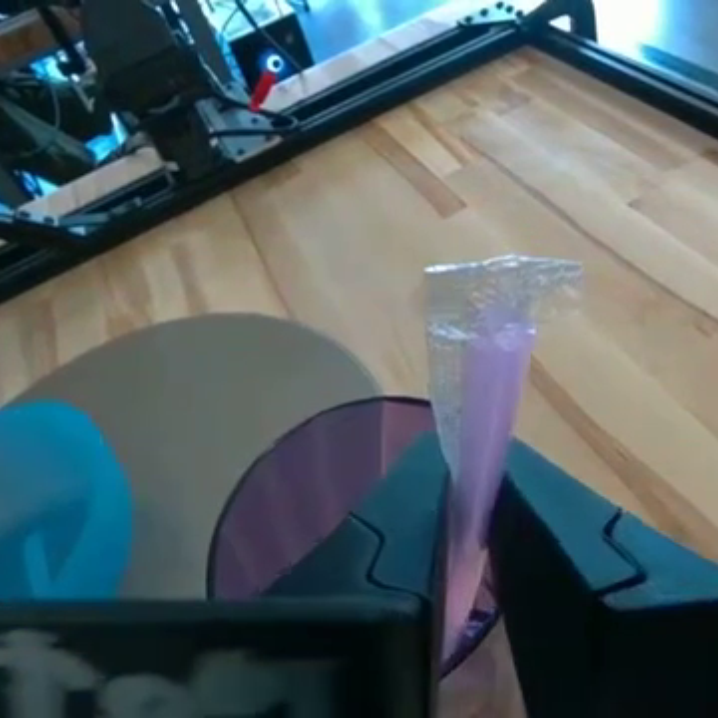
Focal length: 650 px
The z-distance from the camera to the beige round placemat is 45.4 centimeters.
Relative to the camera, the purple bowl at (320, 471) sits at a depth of 20.5 centimeters.
